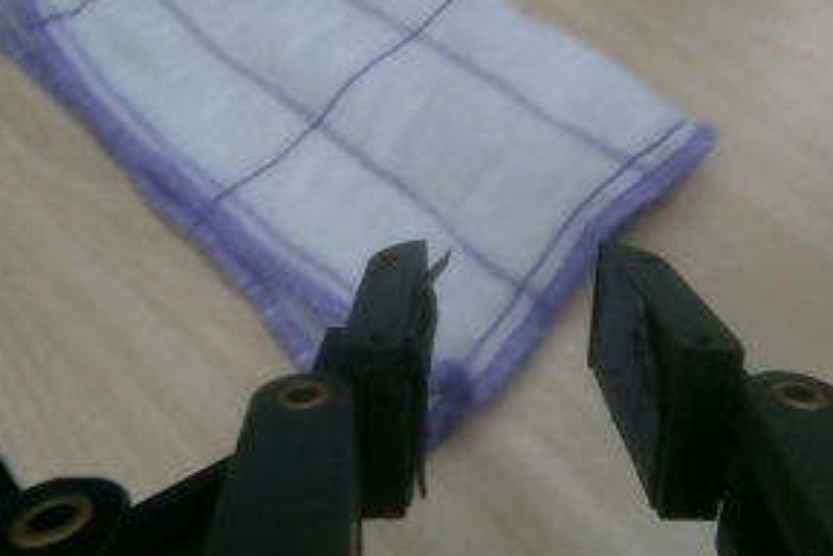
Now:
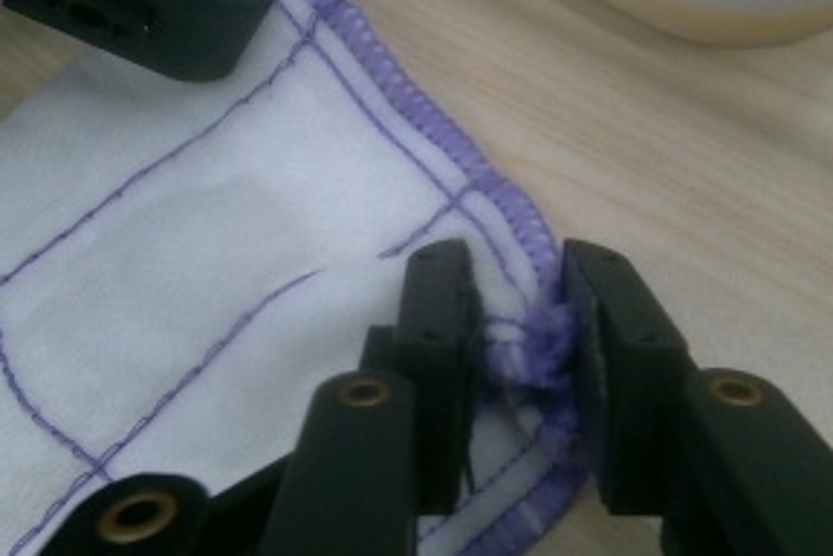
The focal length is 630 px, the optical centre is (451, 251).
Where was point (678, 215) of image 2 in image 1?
out of view
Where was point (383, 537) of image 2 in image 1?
on the gripper
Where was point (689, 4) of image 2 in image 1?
out of view
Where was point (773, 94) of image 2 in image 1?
out of view
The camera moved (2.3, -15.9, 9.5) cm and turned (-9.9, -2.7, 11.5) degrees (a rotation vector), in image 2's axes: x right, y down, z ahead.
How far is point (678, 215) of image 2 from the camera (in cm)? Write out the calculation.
Same point in image 1: out of view, so can't triangulate
Depth by eye ≈ 11.7 cm
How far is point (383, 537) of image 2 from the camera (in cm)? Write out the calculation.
Same point in image 1: it moves with the camera, so can't triangulate
Depth by eye ≈ 5.0 cm
